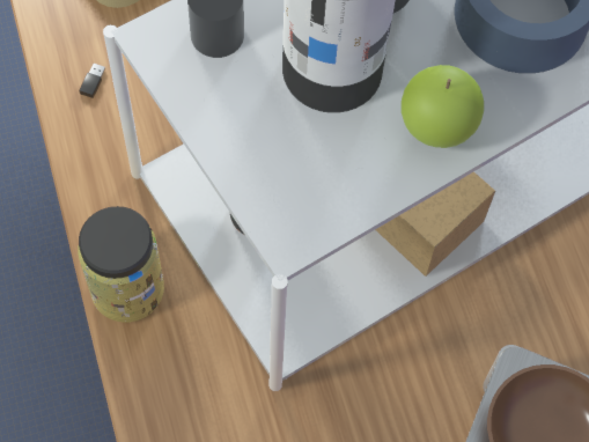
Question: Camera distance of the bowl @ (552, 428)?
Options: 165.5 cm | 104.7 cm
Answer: 104.7 cm

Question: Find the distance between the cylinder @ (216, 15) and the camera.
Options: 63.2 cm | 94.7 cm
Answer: 94.7 cm

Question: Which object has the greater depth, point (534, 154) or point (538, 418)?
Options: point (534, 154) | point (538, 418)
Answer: point (534, 154)

